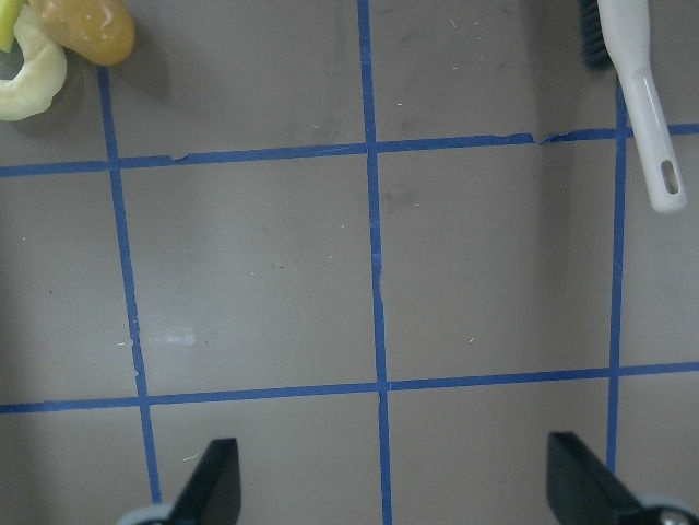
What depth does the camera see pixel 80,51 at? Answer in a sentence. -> It's 42.6 cm away.
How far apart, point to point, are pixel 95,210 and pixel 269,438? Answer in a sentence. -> That's roughly 28.4 cm.
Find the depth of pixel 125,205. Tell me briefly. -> Approximately 48.3 cm.
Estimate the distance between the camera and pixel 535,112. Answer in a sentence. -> The depth is 47.0 cm.
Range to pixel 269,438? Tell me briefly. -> 52.5 cm, roughly.
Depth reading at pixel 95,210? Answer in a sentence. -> That's 48.4 cm.
